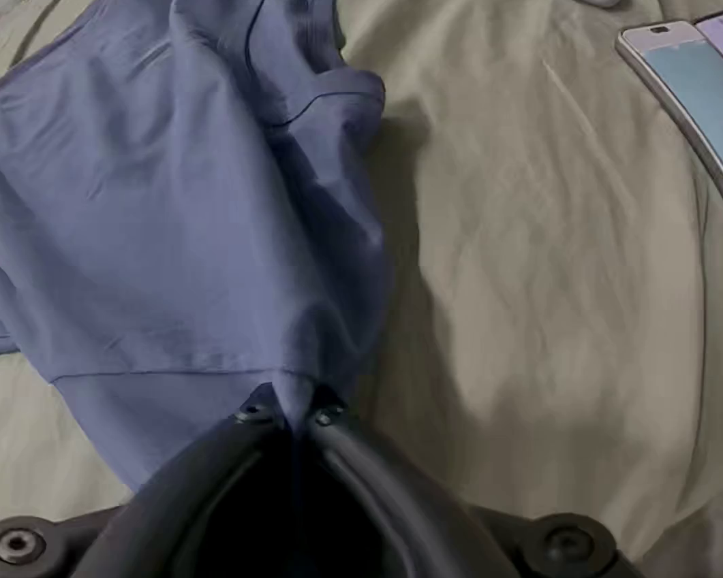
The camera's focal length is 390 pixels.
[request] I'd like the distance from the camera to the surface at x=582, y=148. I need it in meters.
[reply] 0.14 meters
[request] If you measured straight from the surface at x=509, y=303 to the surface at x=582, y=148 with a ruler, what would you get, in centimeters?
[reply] 8 centimeters
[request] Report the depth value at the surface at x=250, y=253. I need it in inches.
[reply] 5 inches
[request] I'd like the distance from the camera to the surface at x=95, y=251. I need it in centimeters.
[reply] 17 centimeters
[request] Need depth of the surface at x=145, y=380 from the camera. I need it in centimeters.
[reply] 14 centimeters
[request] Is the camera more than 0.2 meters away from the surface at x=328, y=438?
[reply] no
